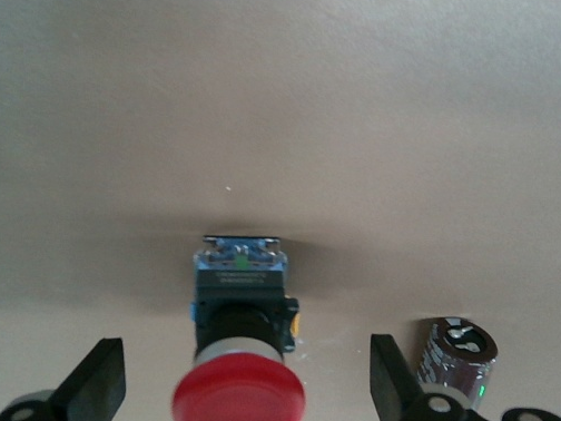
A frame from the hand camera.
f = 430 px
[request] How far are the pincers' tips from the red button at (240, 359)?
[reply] Around 46 mm, I'd say.
